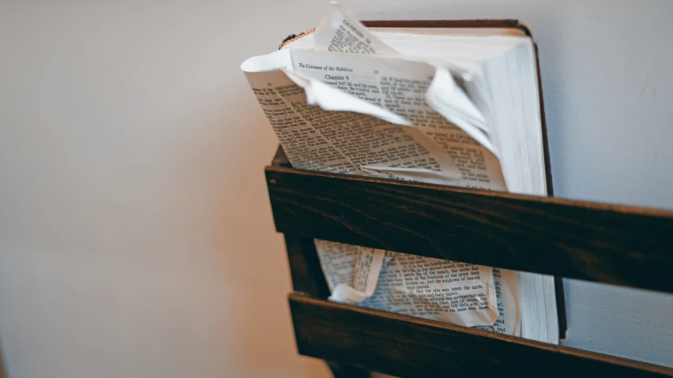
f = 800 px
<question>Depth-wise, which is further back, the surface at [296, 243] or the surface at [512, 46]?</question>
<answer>the surface at [296, 243]</answer>
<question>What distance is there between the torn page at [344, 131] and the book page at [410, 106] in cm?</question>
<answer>about 5.1 centimeters</answer>
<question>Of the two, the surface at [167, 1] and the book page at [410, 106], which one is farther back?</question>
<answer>the surface at [167, 1]</answer>
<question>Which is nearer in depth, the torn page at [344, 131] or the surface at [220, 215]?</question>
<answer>the torn page at [344, 131]</answer>
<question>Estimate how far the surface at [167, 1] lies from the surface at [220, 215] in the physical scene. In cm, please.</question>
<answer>about 20.7 centimeters</answer>
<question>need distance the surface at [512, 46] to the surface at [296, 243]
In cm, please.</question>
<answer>about 21.6 centimeters</answer>
